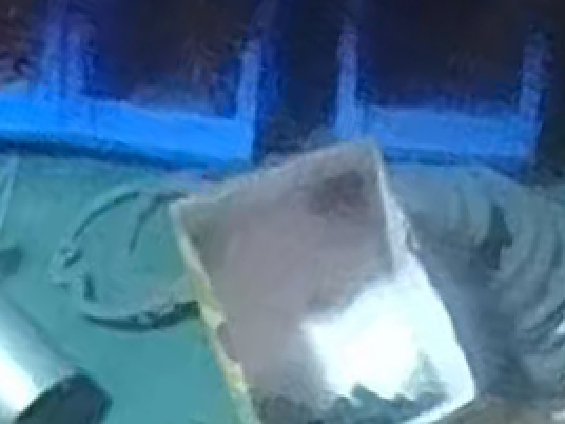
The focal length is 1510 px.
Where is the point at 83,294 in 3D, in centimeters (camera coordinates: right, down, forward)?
(-11.0, 4.6, 85.5)

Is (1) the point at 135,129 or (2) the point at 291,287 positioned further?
(1) the point at 135,129

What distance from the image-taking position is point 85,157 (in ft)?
2.97

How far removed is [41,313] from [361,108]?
0.685ft

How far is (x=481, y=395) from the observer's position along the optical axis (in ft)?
2.56

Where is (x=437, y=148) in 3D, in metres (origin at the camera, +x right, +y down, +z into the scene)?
(0.087, -0.035, 0.843)

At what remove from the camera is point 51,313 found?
836 millimetres

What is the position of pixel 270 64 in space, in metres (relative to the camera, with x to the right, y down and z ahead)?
(-0.007, -0.084, 0.867)

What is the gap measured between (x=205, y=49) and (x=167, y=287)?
0.14 meters

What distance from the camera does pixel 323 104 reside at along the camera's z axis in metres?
0.86

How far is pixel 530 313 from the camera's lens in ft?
2.59

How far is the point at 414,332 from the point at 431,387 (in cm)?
3.0

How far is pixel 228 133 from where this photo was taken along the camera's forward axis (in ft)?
2.87

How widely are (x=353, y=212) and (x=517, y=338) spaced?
4.30 inches

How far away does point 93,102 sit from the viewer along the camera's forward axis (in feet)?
2.96

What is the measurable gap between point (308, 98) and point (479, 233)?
0.13 metres

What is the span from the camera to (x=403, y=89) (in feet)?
2.80

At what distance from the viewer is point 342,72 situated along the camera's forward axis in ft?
2.81

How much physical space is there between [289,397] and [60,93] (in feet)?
0.79
